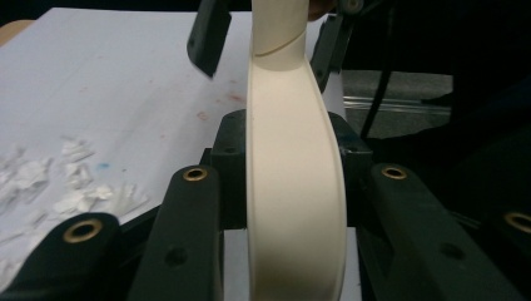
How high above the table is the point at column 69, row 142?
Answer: 0.0 centimeters
